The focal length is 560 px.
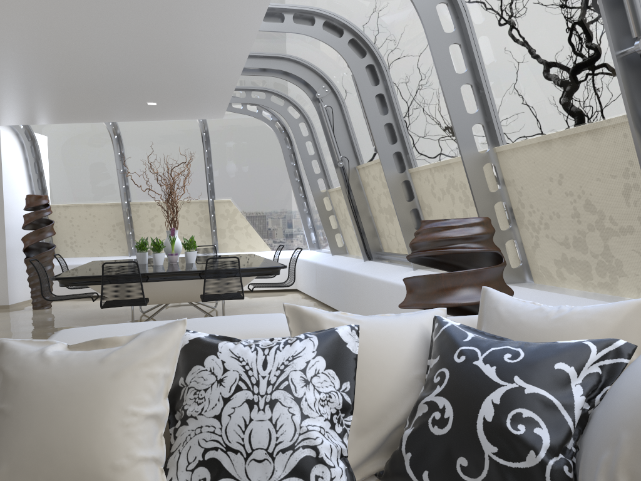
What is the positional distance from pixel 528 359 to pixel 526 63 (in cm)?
260

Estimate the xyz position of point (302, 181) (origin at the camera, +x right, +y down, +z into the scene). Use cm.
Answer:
(-34, -108, 1009)

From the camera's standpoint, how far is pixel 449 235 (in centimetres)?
309

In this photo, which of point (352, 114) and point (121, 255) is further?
point (121, 255)

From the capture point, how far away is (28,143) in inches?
381

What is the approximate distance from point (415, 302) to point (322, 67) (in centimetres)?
424

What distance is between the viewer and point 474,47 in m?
3.95

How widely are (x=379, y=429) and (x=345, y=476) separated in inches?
9.1

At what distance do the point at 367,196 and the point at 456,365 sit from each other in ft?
17.9

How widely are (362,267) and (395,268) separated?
0.85 m

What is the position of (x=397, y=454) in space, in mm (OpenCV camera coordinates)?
(216, 598, 1553)

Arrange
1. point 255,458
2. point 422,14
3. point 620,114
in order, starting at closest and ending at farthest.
point 255,458, point 620,114, point 422,14

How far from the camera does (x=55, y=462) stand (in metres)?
1.32

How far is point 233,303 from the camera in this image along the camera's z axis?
28.9 feet

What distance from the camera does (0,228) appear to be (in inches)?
355

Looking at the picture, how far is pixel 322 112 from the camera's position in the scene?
6787mm

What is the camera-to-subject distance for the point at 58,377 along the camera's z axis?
1.44 metres

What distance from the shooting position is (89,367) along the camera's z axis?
4.77 feet

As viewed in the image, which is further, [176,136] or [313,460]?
[176,136]

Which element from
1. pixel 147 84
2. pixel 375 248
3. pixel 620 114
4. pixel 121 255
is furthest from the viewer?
pixel 121 255

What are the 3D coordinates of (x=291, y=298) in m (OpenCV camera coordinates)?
(-0.48, 0.96, 9.19)

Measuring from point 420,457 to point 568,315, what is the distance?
653 millimetres

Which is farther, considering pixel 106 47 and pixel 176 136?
pixel 176 136
